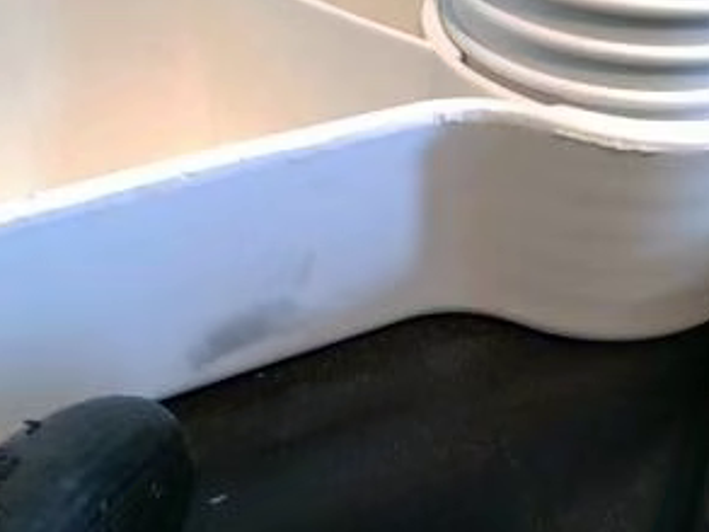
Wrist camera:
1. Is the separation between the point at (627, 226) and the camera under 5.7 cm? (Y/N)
N.
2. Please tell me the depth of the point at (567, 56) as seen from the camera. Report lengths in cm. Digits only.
11
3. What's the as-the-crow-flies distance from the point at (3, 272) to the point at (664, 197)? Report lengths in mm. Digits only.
72
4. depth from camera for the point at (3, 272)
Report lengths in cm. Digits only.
10
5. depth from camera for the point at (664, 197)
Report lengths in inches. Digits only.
4
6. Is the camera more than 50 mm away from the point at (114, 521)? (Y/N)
Y.
